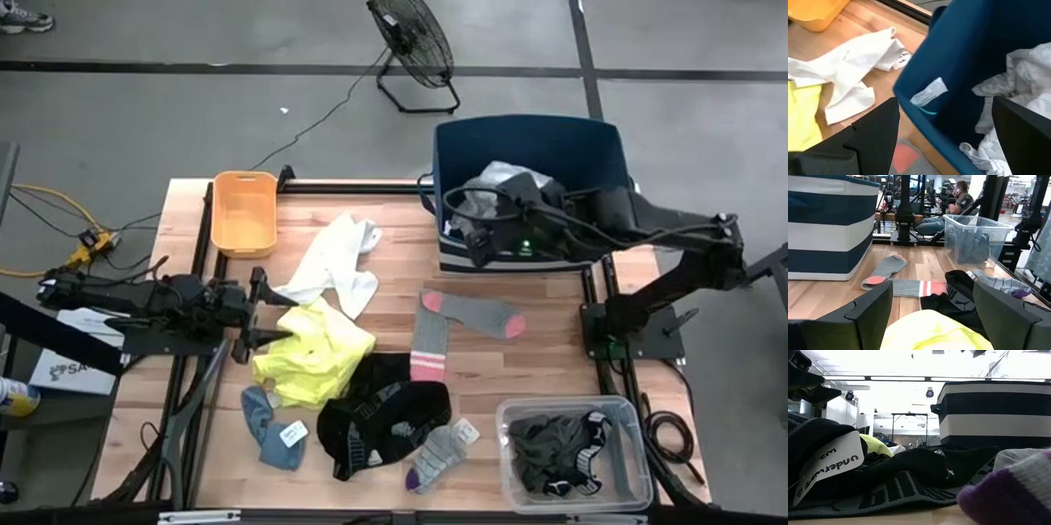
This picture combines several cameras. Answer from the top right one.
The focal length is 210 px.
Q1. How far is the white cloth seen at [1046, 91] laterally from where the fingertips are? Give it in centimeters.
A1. right by 15.5

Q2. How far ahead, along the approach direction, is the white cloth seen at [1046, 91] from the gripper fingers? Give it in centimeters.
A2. 17.3

